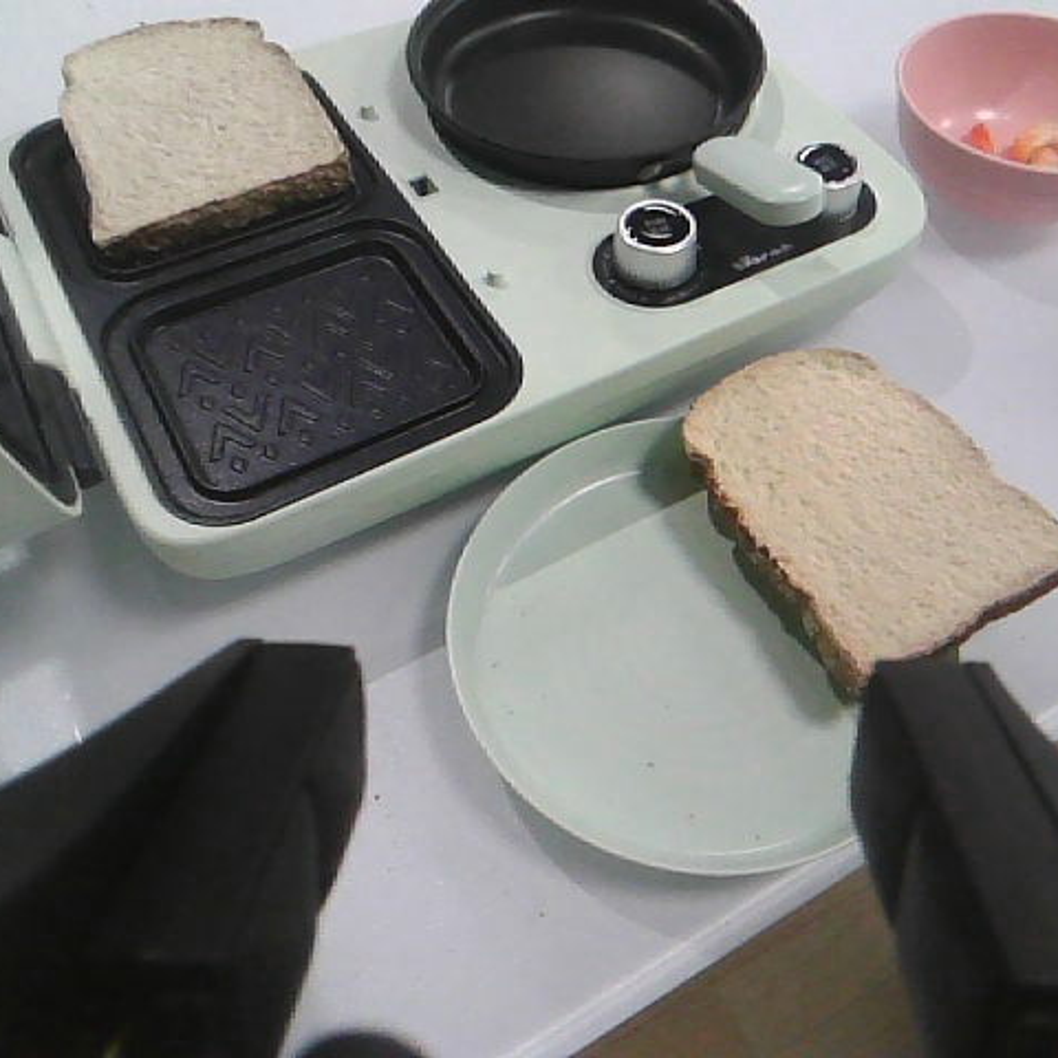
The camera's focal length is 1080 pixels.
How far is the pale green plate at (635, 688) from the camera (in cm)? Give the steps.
Physical size ≈ 16.8 cm
Edge pixels: (518, 479), (754, 872)
Size in the image = sqrt((754 - 518)^2 + (872 - 479)^2) = 458 px
Distance from the camera = focal length * physical size / size in the image = 1080 * 16.8 / 458 = 39.6 cm
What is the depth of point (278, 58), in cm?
50.2
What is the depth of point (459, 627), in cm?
38.6
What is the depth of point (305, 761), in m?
0.093
